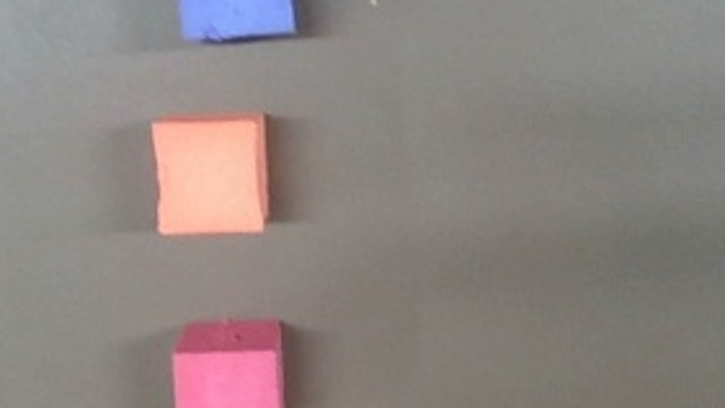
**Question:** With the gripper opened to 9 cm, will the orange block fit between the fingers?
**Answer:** Yes.

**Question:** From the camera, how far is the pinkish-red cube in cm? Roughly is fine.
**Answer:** 57

